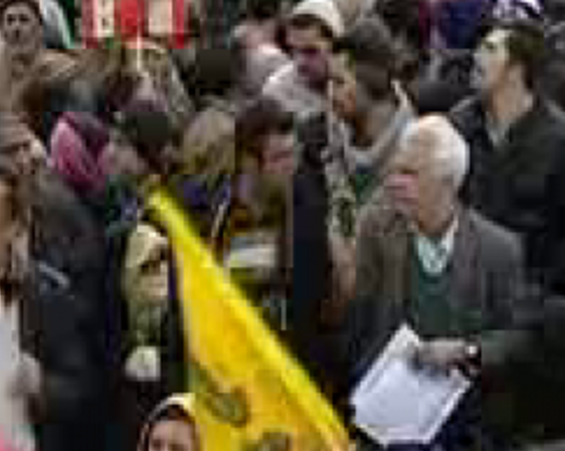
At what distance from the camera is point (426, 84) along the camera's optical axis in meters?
6.04

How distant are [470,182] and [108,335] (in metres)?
1.13

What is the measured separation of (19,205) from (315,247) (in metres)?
0.76

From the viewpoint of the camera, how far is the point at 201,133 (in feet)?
16.3

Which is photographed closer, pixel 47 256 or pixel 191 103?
pixel 47 256

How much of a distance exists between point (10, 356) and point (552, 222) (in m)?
1.65

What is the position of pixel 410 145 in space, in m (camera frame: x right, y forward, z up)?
(0.25, 4.28, 0.16)

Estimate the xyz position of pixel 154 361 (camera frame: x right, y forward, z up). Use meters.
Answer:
(-0.26, 4.31, -0.27)

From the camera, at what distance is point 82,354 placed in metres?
4.13

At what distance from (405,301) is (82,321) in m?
0.66

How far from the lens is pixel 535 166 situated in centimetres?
507

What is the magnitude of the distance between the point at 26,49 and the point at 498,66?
1869 millimetres

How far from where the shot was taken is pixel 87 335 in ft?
14.2

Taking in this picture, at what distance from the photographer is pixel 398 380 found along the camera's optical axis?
12.7 feet

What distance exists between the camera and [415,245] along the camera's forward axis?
4345 mm

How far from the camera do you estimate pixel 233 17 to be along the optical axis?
7968 millimetres

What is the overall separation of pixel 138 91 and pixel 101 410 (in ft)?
5.53

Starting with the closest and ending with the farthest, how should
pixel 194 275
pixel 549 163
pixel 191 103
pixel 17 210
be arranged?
pixel 194 275, pixel 17 210, pixel 549 163, pixel 191 103

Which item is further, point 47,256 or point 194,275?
point 47,256

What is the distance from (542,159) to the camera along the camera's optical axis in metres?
5.06

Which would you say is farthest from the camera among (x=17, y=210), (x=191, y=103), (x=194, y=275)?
(x=191, y=103)

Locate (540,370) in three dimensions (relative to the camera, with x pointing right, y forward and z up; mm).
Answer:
(457, 3828, -257)
